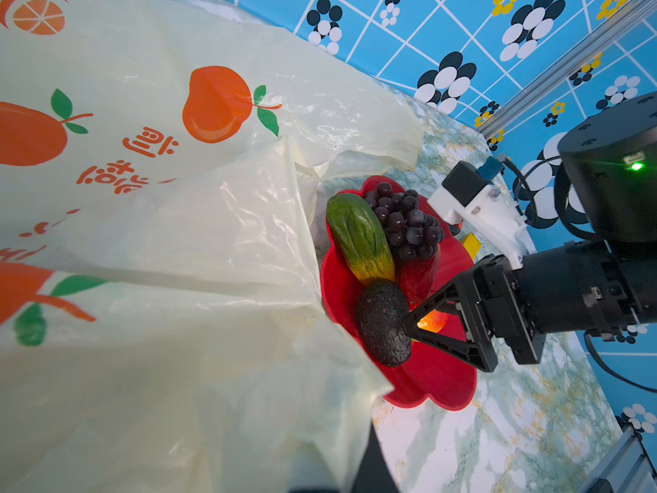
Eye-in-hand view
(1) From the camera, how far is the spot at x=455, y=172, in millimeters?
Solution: 228mm
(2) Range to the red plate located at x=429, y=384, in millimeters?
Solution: 289mm
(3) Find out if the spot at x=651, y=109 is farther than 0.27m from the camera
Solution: no
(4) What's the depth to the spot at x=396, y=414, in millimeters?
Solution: 297mm
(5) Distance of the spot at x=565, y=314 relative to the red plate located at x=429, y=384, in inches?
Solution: 5.9in
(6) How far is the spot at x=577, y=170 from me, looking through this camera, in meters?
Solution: 0.149m
